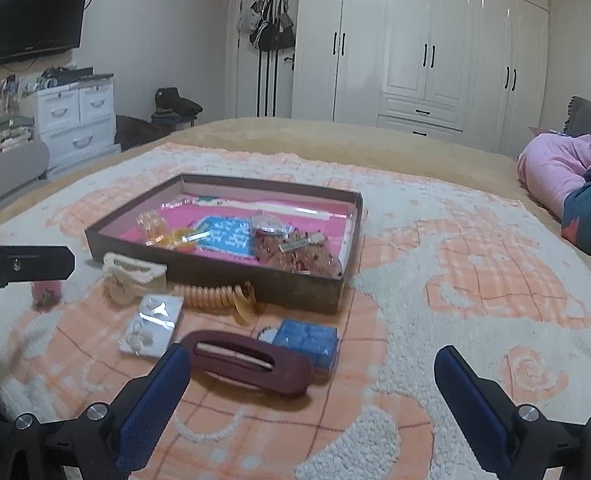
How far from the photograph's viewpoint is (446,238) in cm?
38.4

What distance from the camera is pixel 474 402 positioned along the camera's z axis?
0.066 m

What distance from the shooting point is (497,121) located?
214.1 centimetres

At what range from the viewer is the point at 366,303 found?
0.865 feet

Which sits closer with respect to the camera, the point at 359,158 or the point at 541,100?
the point at 359,158

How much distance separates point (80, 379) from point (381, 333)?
24.0 cm

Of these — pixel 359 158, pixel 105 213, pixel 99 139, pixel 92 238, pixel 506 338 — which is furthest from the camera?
pixel 99 139

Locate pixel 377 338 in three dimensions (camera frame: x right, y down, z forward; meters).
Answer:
(0.065, 0.077, 0.224)

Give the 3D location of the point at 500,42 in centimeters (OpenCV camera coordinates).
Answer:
(176.8, -183.7, 178.7)

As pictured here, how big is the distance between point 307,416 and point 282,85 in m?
3.416

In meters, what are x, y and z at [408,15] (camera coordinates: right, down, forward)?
(0.941, -1.998, 1.968)

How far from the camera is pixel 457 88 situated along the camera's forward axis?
2.146 metres

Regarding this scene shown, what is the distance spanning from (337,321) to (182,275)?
150mm

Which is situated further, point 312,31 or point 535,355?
point 312,31

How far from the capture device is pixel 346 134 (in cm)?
123.4

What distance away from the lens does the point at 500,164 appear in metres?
1.177

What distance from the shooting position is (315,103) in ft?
8.498

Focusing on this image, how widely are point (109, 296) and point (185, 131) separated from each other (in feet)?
3.624

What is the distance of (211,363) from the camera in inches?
7.08

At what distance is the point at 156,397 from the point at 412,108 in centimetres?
280.8

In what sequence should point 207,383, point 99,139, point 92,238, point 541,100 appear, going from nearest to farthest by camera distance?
point 207,383 → point 92,238 → point 99,139 → point 541,100

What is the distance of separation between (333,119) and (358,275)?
2590 mm

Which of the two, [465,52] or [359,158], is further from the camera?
[465,52]
